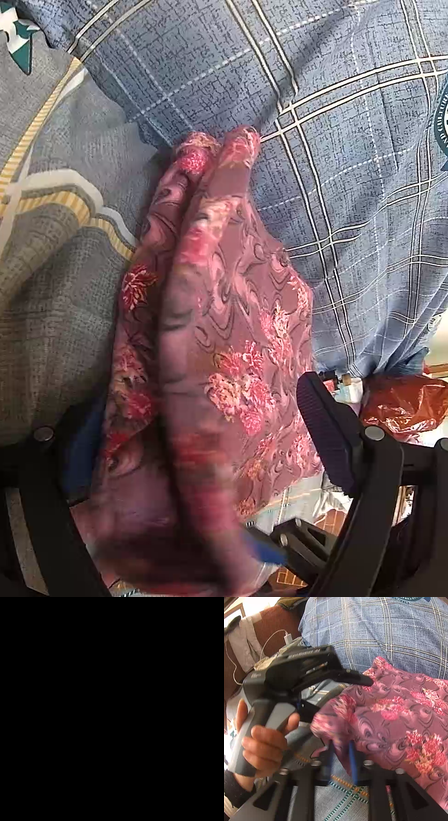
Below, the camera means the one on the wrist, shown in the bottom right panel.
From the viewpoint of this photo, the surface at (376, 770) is 0.07m away.
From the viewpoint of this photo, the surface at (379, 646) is 0.24m away.
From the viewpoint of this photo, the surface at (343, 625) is 0.27m away.
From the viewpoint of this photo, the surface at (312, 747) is 0.16m away.
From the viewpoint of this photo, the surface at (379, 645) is 0.24m away.
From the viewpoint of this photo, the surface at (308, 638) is 0.38m away.
